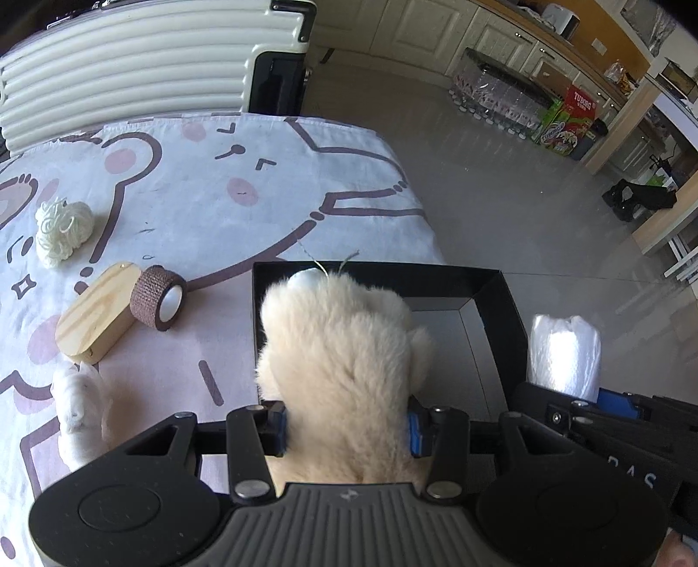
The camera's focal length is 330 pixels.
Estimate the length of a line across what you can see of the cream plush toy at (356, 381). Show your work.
True span ≈ 6.6 cm
Edges: (256, 381), (424, 381)
Span in pixels = 424 - 256 = 168 px
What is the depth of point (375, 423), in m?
0.103
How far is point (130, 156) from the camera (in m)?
0.290
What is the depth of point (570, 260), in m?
0.752
